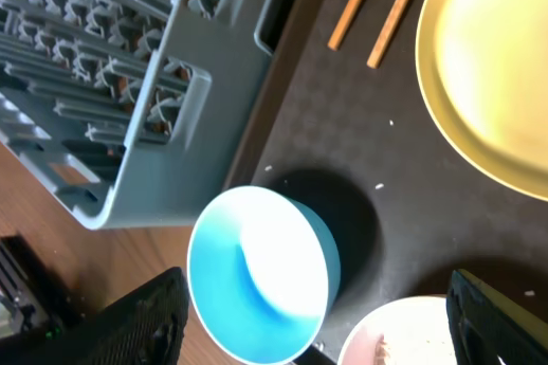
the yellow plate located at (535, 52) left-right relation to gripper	right
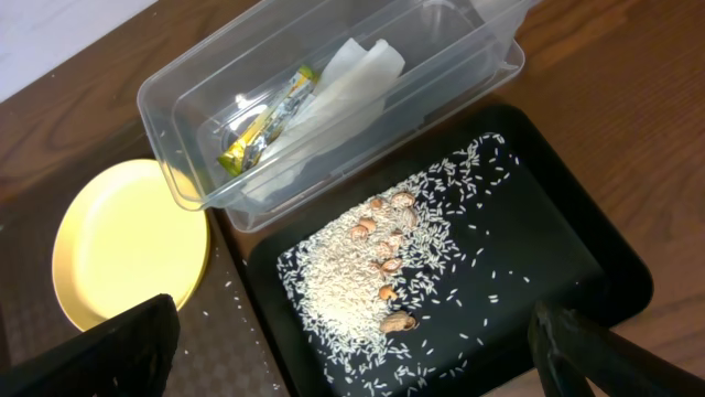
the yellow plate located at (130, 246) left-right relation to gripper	left
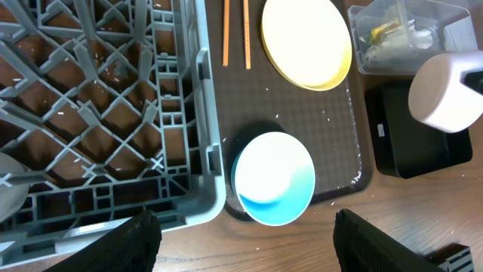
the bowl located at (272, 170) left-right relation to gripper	right
